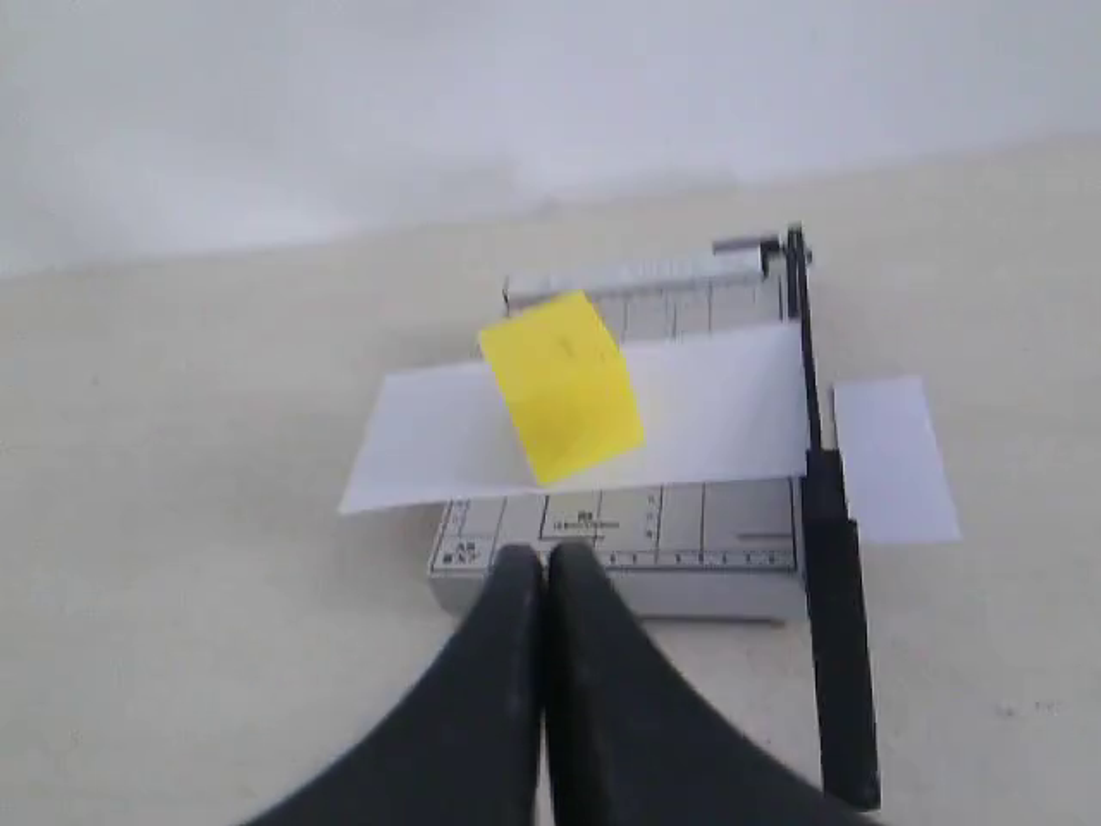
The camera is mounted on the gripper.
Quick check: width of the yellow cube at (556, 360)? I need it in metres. around 0.06 m
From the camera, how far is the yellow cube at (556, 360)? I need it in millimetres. around 400 mm
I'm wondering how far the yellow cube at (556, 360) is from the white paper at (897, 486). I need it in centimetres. around 18 cm
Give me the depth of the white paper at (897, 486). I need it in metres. around 0.42 m
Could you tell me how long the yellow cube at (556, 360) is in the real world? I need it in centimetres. around 8 cm
